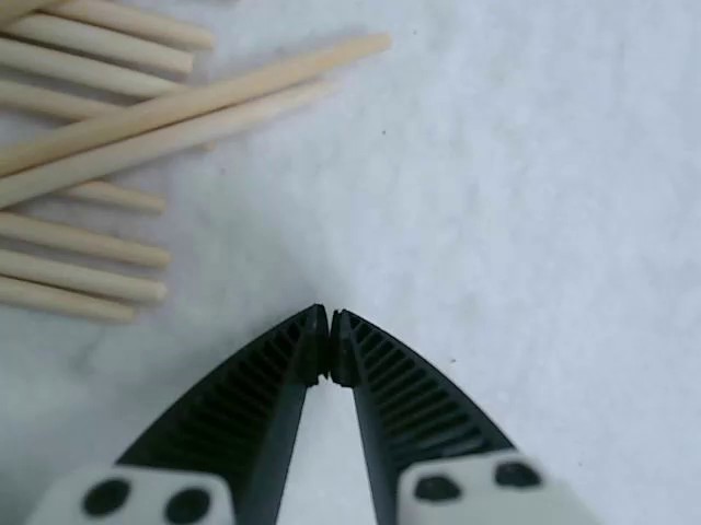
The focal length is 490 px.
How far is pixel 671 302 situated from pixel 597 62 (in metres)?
0.087

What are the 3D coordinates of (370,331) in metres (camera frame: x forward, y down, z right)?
(0.121, 0.017, 0.002)

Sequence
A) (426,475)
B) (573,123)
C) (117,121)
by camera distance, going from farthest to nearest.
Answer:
(573,123), (117,121), (426,475)

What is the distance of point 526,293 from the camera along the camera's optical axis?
16.0cm

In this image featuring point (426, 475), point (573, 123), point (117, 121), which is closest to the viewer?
point (426, 475)

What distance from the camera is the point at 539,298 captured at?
16.2 centimetres

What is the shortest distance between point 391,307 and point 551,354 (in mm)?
58

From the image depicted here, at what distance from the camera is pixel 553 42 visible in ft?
0.519

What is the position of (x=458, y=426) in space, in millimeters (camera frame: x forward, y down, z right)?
(90, 30, 18)

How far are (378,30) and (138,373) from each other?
0.116m

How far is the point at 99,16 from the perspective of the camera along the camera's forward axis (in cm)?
11.6

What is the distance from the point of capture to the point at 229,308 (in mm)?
137

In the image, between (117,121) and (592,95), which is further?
(592,95)

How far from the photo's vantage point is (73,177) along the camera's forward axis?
11.3cm

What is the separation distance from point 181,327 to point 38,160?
0.172ft

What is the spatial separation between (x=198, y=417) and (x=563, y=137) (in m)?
0.136

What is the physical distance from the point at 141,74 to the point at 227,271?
5.3 centimetres

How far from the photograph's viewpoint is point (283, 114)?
13.8 centimetres

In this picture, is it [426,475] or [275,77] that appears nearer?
[426,475]

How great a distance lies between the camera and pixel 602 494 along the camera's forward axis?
173mm

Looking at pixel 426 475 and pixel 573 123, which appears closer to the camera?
pixel 426 475

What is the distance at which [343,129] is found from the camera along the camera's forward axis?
0.142 m

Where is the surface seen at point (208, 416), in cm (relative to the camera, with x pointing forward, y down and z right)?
(9.4, 2.9, -2.9)
